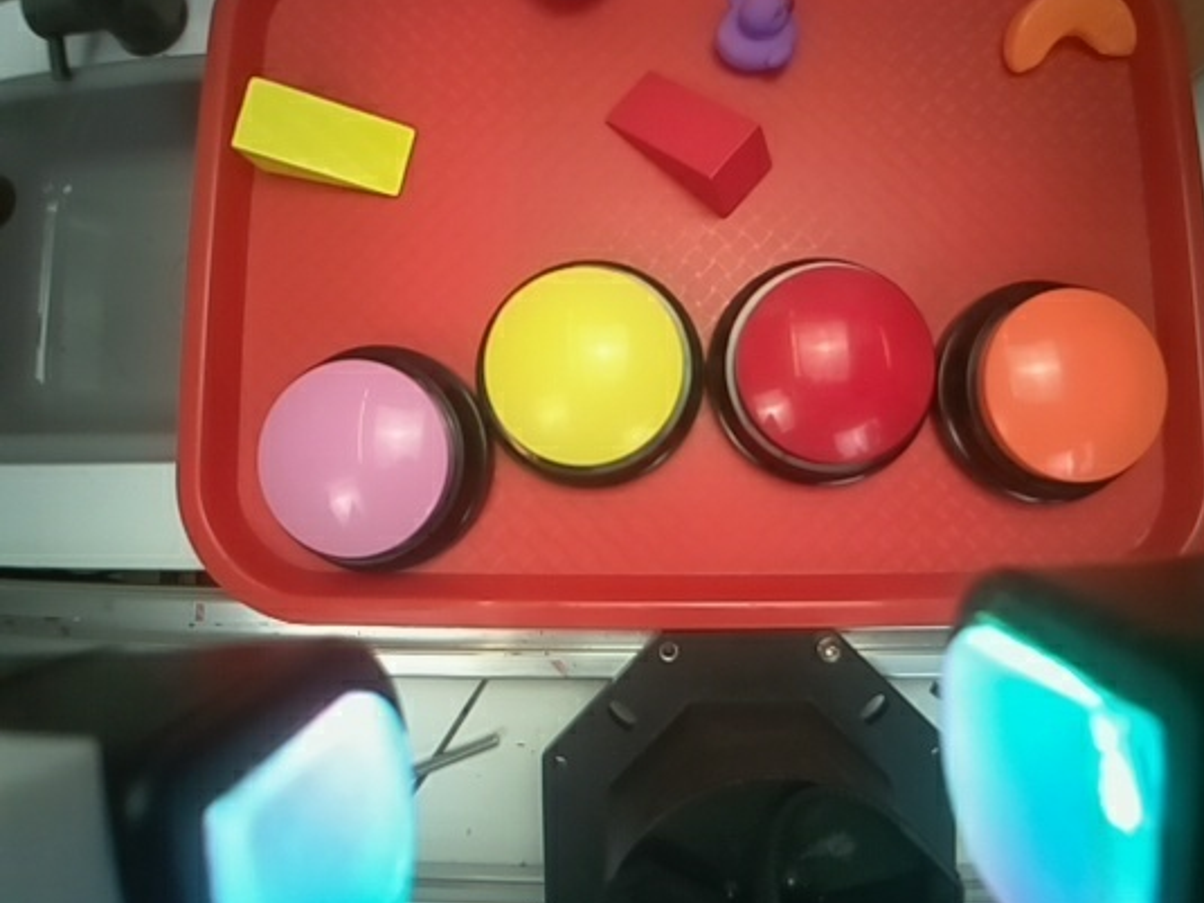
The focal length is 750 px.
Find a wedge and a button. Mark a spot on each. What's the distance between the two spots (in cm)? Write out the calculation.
Wedge: pixel (322, 136), depth ≈ 28.5 cm
Button: pixel (588, 368), depth ≈ 25.8 cm
Offset across the image ≈ 14.4 cm
Depth offset = 28.5 - 25.8 = 2.7 cm
Straight-line distance = sqrt(offset across the image^2 + depth offset^2) = sqrt(14.4^2 + 2.7^2) = 14.7 cm
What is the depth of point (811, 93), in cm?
30.3
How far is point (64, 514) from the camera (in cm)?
29.3
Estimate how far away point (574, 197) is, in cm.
29.9
